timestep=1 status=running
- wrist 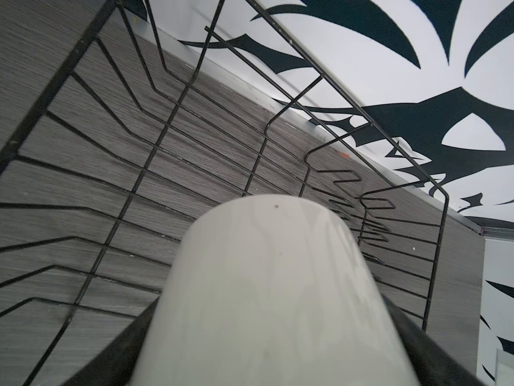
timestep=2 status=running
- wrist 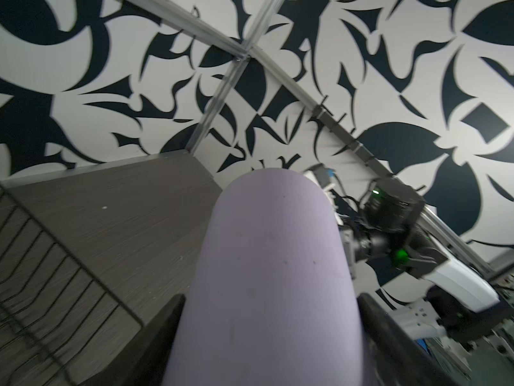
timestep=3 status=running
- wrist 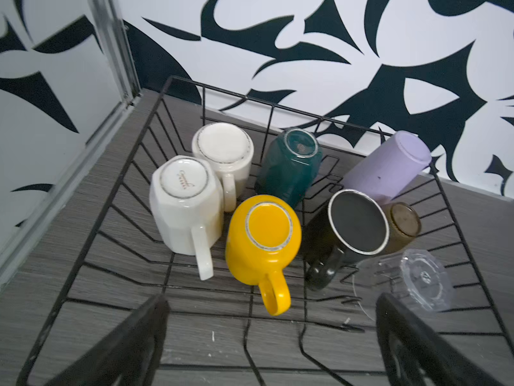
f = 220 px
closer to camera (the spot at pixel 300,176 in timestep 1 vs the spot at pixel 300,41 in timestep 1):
The spot at pixel 300,41 in timestep 1
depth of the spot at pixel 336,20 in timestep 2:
63 cm
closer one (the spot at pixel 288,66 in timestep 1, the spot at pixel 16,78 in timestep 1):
The spot at pixel 16,78 in timestep 1
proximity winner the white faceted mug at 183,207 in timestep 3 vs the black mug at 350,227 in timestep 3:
The white faceted mug
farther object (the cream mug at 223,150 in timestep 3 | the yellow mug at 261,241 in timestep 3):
The cream mug
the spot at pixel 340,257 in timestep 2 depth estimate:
9 cm
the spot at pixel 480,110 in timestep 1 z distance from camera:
26 cm
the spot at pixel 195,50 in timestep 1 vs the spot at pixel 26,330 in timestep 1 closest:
The spot at pixel 26,330 in timestep 1
